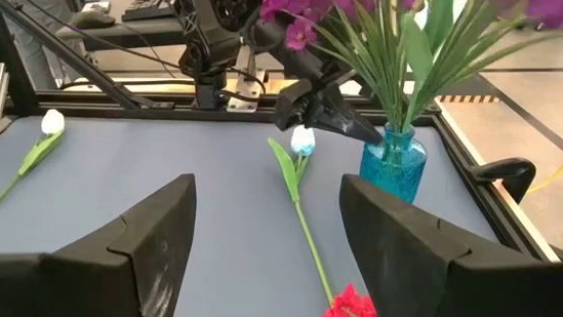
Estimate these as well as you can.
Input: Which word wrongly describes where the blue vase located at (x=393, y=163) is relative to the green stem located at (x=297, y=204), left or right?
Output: Left.
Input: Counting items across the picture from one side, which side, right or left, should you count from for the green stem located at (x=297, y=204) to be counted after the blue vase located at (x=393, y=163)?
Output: Right.
